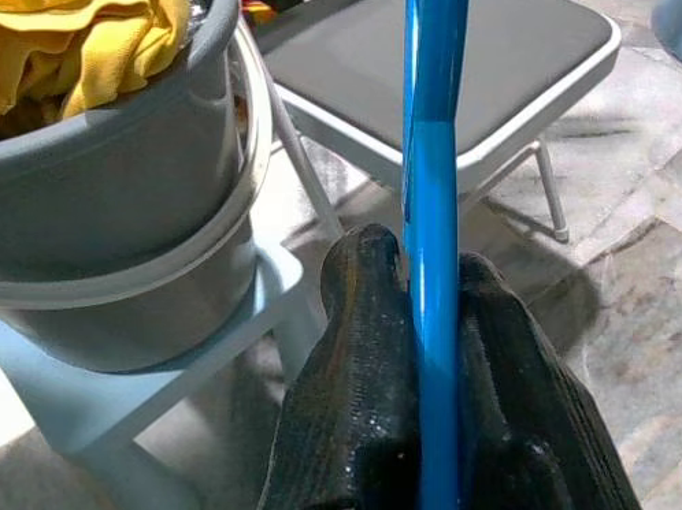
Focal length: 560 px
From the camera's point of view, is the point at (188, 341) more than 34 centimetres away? yes
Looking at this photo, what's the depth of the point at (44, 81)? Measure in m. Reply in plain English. The depth of the point at (44, 81) is 0.315 metres.
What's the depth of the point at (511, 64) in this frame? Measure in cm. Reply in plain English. The depth of the point at (511, 64) is 62.2 centimetres.
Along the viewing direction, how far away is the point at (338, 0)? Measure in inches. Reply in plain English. The point at (338, 0) is at a depth of 29.5 inches.
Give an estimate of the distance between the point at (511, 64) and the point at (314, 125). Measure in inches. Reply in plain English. The distance from the point at (511, 64) to the point at (314, 125) is 9.2 inches.
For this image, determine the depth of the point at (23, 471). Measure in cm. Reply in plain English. The distance from the camera to the point at (23, 471) is 79.2 centimetres.
